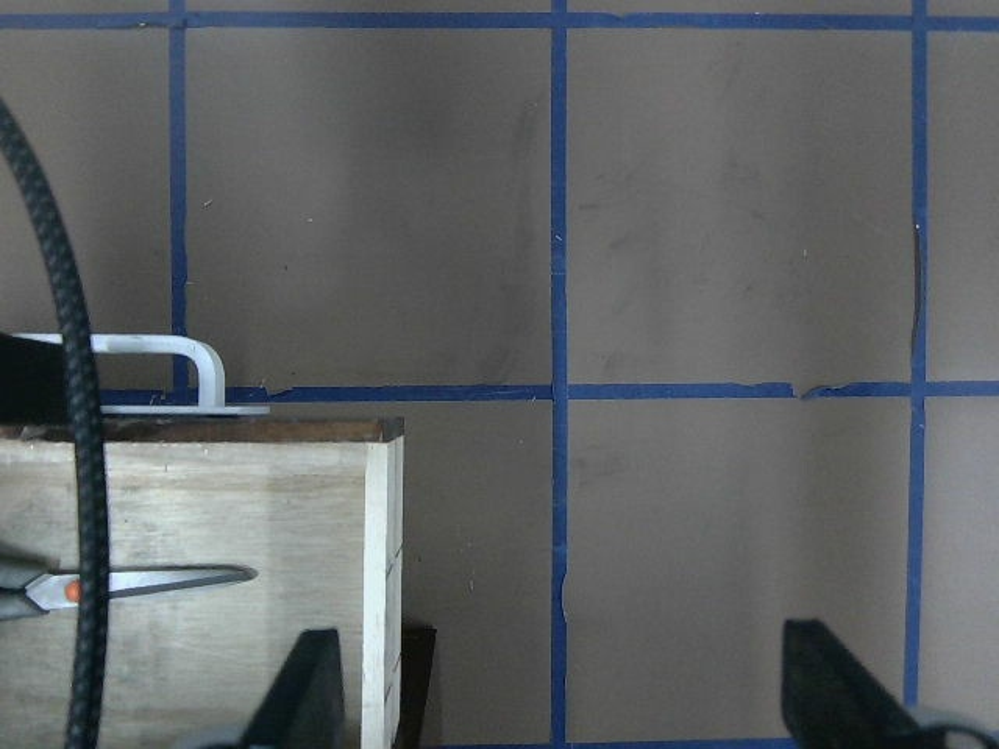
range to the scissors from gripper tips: 30.6 centimeters
